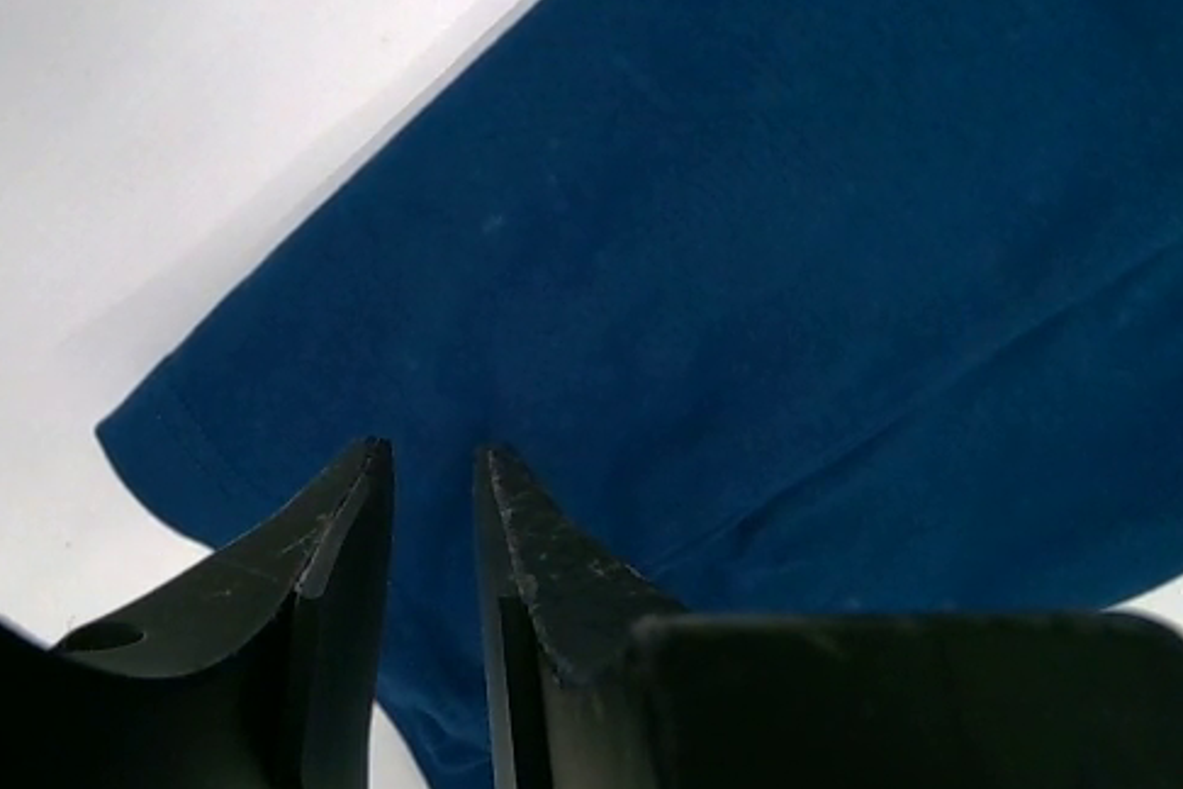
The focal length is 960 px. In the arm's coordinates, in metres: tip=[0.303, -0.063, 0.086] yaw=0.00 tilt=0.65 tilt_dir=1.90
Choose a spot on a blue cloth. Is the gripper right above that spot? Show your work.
Blue cloth: pixel (814, 237)
Going straight down, the gripper lands at: (505, 347)
Gap right in the picture: about 0.063 m
Gap up in the picture: about 0.027 m
Picture right, in the arm's axes = (cos(yaw), sin(yaw)) = (cos(0.00), sin(0.00)) = (1.000, 0.000)
Picture up, in the arm's axes = (-sin(yaw), cos(yaw)) = (0.000, 1.000)
Move = gap right * picture right + gap up * picture up = 0.063 * (1.000, 0.000) + 0.027 * (0.000, 1.000) = (0.063, 0.027) m
Target = tip + move = (0.303, -0.063) + (0.063, 0.027) = (0.366, -0.036) m
Length of the move = sqrt(0.063^2 + 0.027^2) = 0.069 m
Lined up (within 0.02 m)? 0.069 >= 0.02, so no
